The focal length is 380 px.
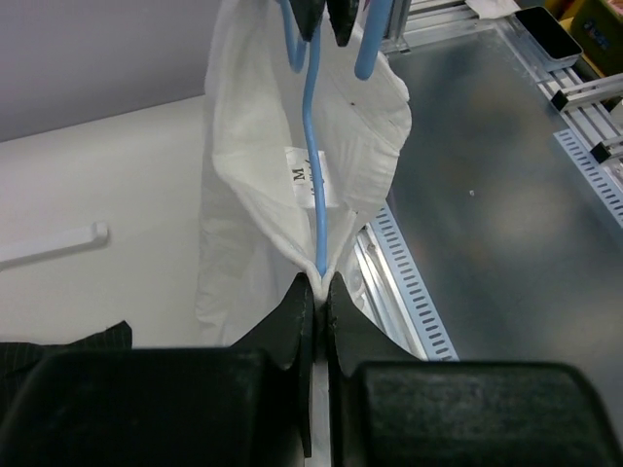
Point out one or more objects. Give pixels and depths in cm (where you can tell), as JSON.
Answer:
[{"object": "shirt", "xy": [248, 165], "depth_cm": 17.4}, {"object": "hanger", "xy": [319, 203]}]

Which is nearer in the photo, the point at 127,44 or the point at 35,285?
the point at 35,285

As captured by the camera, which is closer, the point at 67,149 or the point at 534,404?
the point at 534,404

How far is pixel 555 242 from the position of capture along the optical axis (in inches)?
23.15

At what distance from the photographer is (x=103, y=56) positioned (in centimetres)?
63.0

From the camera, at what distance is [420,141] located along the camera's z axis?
669mm

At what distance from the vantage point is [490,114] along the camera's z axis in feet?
2.292

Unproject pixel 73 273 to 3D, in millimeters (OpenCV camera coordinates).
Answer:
(-360, 59, 557)

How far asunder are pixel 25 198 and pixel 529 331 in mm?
800

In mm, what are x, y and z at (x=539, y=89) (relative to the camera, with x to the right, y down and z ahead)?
(432, -281, 729)

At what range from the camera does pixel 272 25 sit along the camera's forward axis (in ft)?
0.590

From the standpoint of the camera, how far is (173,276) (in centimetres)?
55.9

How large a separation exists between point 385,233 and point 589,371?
0.331 m

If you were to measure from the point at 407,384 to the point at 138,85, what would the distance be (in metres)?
0.797

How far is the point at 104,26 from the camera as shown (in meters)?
0.591

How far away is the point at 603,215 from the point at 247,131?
658 millimetres

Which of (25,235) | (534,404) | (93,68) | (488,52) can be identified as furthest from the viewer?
(488,52)

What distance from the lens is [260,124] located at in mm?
184
